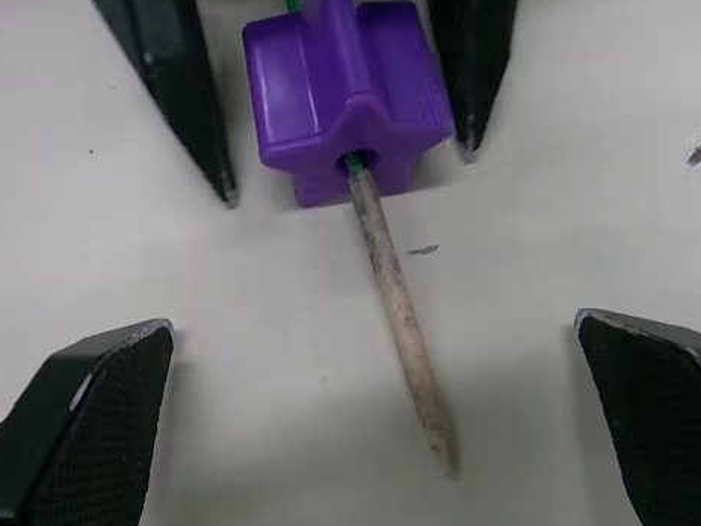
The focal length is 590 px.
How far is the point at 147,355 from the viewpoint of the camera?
0.088m

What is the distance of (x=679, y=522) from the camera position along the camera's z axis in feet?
0.250

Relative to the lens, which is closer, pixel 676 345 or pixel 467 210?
pixel 676 345

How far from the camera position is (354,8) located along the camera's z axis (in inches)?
3.96

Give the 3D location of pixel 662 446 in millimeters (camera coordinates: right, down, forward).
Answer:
(42, 25, 79)

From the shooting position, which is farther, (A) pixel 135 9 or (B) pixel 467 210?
(B) pixel 467 210

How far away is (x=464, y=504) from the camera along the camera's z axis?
0.315 feet

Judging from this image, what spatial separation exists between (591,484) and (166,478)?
0.232ft

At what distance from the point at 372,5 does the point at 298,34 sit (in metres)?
0.014

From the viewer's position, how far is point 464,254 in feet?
0.370

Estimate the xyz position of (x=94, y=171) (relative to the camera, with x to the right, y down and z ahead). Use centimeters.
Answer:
(-5.1, -1.8, 11.6)

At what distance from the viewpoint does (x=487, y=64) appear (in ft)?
0.351

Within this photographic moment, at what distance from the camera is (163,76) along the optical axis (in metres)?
0.097

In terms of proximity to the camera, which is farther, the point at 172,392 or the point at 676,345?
the point at 172,392

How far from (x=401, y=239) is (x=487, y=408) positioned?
0.035 metres

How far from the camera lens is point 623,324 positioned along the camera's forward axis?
0.293 ft

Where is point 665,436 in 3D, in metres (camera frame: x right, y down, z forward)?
(0.041, 0.023, 0.078)

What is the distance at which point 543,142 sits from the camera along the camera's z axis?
0.402 ft

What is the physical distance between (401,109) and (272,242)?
0.112ft

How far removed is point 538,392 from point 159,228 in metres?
0.076
